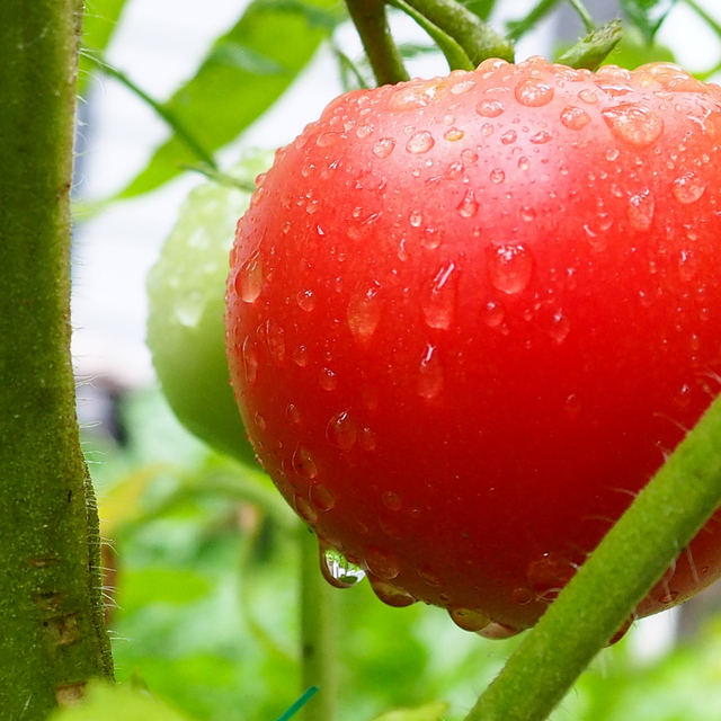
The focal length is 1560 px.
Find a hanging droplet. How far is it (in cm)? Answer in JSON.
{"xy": [338, 568], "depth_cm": 21.3}
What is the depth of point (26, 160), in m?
0.156
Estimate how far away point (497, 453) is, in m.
0.172
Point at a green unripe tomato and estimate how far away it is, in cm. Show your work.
Location: (199, 312)
Edges: (197, 436), (204, 184)
Size in the image = sqrt((204 - 197)^2 + (436 - 184)^2) = 252 px
Physical size ≈ 4.2 cm
Distance from the camera = focal length * physical size / size in the image = 1560 * 4.2 / 252 = 26.0 cm
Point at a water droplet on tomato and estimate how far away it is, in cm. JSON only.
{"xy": [439, 297], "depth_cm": 17.2}
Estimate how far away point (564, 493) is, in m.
0.173
